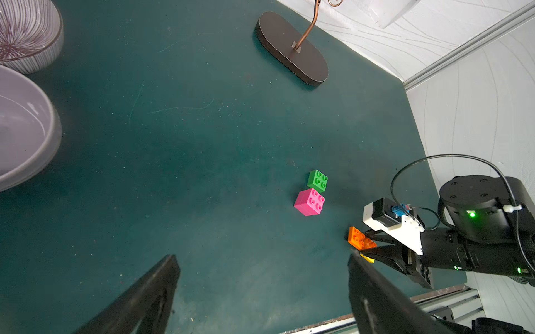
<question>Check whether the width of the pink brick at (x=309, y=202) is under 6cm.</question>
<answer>yep</answer>
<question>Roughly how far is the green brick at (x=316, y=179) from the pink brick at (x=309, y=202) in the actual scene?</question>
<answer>6.2cm</answer>
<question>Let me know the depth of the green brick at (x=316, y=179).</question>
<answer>36.2cm</answer>
